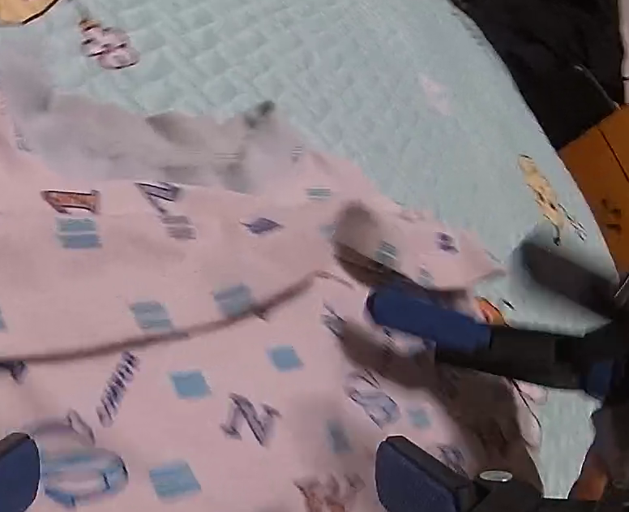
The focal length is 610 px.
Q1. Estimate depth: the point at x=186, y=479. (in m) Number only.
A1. 0.175

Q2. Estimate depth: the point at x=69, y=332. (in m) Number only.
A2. 0.172

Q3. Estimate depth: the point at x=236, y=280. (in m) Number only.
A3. 0.236

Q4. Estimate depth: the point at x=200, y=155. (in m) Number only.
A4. 0.263

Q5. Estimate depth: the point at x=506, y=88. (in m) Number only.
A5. 0.844

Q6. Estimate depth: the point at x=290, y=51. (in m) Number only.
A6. 0.411

